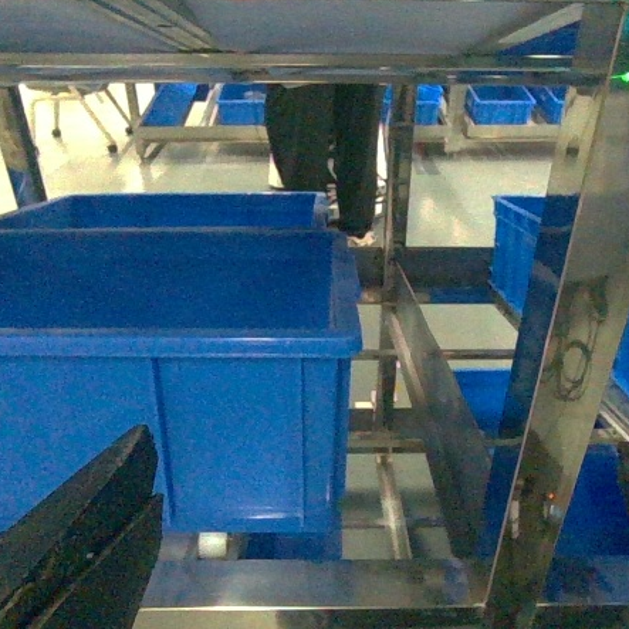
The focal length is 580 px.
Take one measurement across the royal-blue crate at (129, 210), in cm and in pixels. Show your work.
Physical span ≈ 47.8 cm
Edges: (19, 210), (327, 210)
Apparent span = 327 - 19 = 308 px
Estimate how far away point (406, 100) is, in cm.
92.9
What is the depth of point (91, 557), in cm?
7.7
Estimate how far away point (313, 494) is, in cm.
43.1
